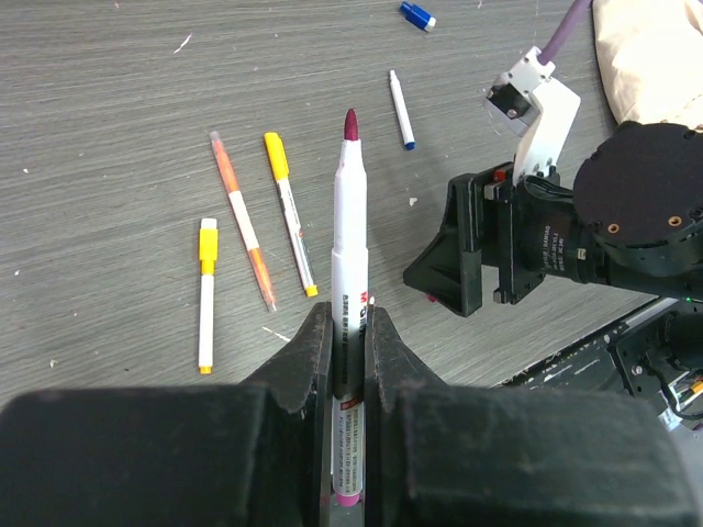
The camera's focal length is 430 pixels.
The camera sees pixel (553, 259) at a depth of 27.1 cm.
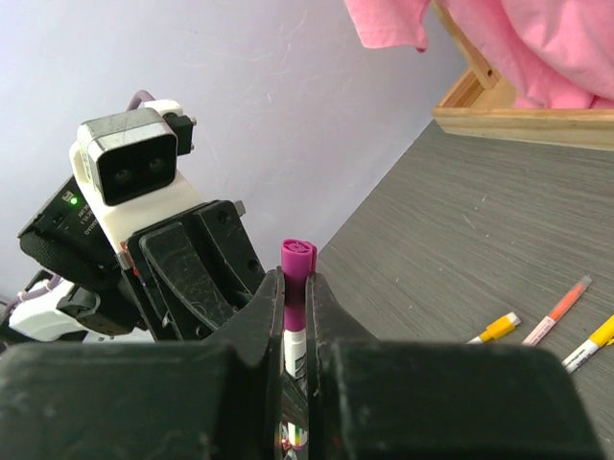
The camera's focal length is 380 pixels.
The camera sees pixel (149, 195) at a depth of 21.3 cm.
